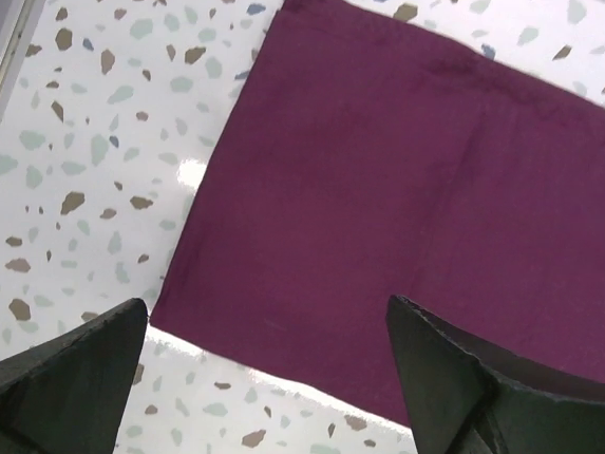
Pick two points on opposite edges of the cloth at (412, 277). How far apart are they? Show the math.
True size ≈ 31.8 cm
Endpoints: (362, 408), (495, 63)
Apparent size = √((495 - 362)² + (408 - 63)²) = 370 px
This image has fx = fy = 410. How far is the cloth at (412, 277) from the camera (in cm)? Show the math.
Distance = focal length × true size / apparent size = 410 × 31.8 / 370 = 35.2 cm
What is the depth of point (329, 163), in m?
0.350
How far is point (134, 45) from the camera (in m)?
0.348
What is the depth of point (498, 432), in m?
0.074
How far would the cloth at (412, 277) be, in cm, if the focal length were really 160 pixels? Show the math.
Distance = focal length × true size / apparent size = 160 × 31.8 / 370 = 13.8 cm
